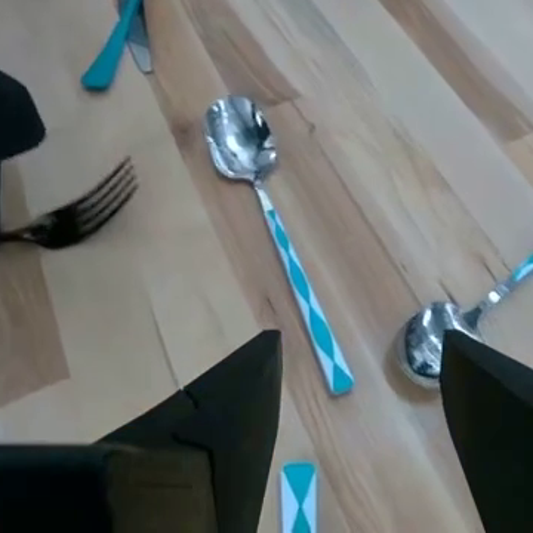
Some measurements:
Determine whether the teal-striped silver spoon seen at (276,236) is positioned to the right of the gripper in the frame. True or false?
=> False.
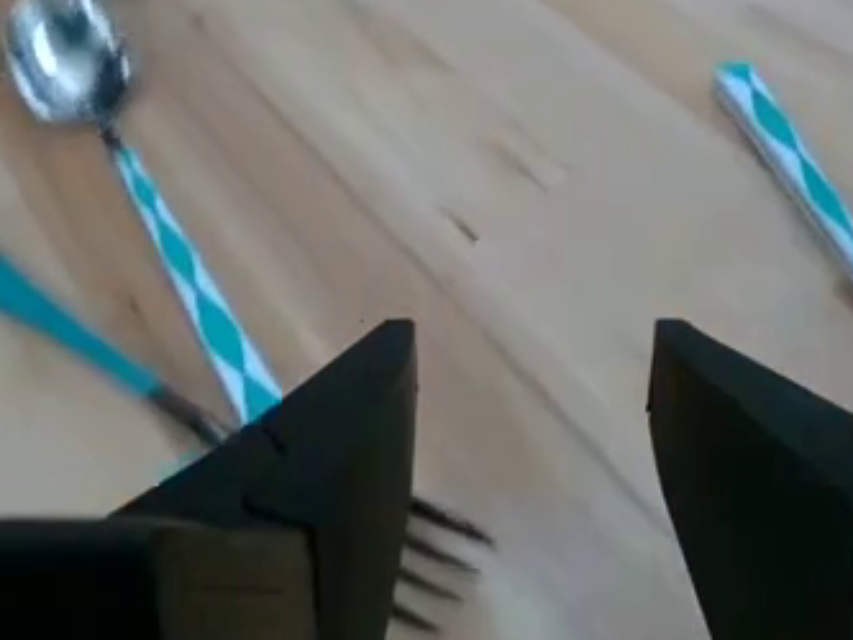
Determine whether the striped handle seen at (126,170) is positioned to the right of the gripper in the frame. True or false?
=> False.
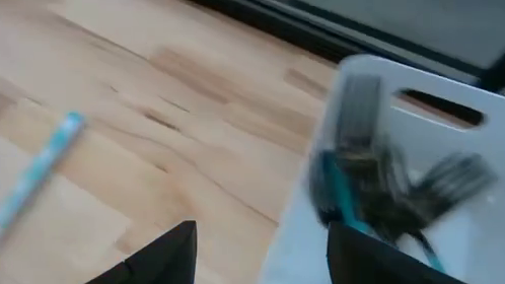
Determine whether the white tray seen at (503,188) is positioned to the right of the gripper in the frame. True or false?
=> True.
